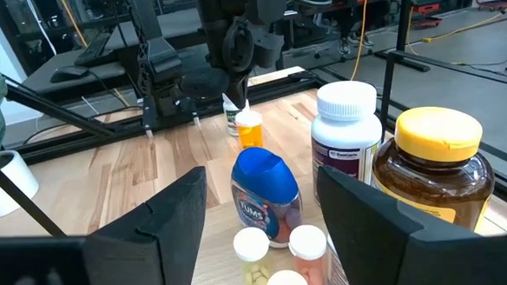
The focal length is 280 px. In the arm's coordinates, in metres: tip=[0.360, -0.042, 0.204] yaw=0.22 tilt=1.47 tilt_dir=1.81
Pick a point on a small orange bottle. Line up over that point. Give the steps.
Small orange bottle: at (248, 119)
Going straight down, the gripper lands: below the image
Gap right in the image ≈ -0.017 m
Gap up in the image ≈ 0.345 m
Image right, in the arm's axes = (cos(yaw), sin(yaw)) = (cos(0.22), sin(0.22)) = (0.976, 0.218)
Image up, in the arm's axes = (-sin(yaw), cos(yaw)) = (-0.218, 0.976)
Move = gap right × image right + gap up × image up = -0.017 × (0.976, 0.218) + 0.345 × (-0.218, 0.976) = (-0.092, 0.333) m
Goal = tip + move = (0.360, -0.042) + (-0.092, 0.333) = (0.268, 0.291) m
Length of the move = √((-0.092)² + 0.333²) = 0.345 m
Lined up before the move (within 0.02 m)? 0.345 ≥ 0.02, so no
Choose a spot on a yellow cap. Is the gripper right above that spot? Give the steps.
Yellow cap: at (437, 133)
Going straight down, the gripper lands: below the image
Gap right in the image ≈ 0.106 m
Gap up in the image ≈ 0.060 m
Image right, in the arm's axes = (cos(yaw), sin(yaw)) = (cos(0.22), sin(0.22)) = (0.976, 0.218)
Image up, in the arm's axes = (-sin(yaw), cos(yaw)) = (-0.218, 0.976)
Move = gap right × image right + gap up × image up = 0.106 × (0.976, 0.218) + 0.060 × (-0.218, 0.976) = (0.090, 0.082) m
Goal = tip + move = (0.360, -0.042) + (0.090, 0.082) = (0.450, 0.040) m
Length of the move = √(0.090² + 0.082²) = 0.122 m
Lined up (within 0.02 m)? 0.122 ≥ 0.02, so no
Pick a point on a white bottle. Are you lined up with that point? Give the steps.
White bottle: at (347, 124)
Going straight down, the gripper lands: below the image
Gap right in the image ≈ 0.075 m
Gap up in the image ≈ 0.130 m
Image right, in the arm's axes = (cos(yaw), sin(yaw)) = (cos(0.22), sin(0.22)) = (0.976, 0.218)
Image up, in the arm's axes = (-sin(yaw), cos(yaw)) = (-0.218, 0.976)
Move = gap right × image right + gap up × image up = 0.075 × (0.976, 0.218) + 0.130 × (-0.218, 0.976) = (0.045, 0.143) m
Goal = tip + move = (0.360, -0.042) + (0.045, 0.143) = (0.405, 0.101) m
Length of the move = √(0.045² + 0.143²) = 0.150 m
Lined up (within 0.02 m)? 0.150 ≥ 0.02, so no
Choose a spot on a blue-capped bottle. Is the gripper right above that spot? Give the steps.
Blue-capped bottle: at (266, 194)
Going straight down, the gripper lands: below the image
Gap right in the image ≈ -0.002 m
Gap up in the image ≈ 0.092 m
Image right, in the arm's axes = (cos(yaw), sin(yaw)) = (cos(0.22), sin(0.22)) = (0.976, 0.218)
Image up, in the arm's axes = (-sin(yaw), cos(yaw)) = (-0.218, 0.976)
Move = gap right × image right + gap up × image up = -0.002 × (0.976, 0.218) + 0.092 × (-0.218, 0.976) = (-0.022, 0.089) m
Goal = tip + move = (0.360, -0.042) + (-0.022, 0.089) = (0.338, 0.047) m
Length of the move = √((-0.022)² + 0.089²) = 0.092 m
Lined up (within 0.02 m)? 0.092 ≥ 0.02, so no
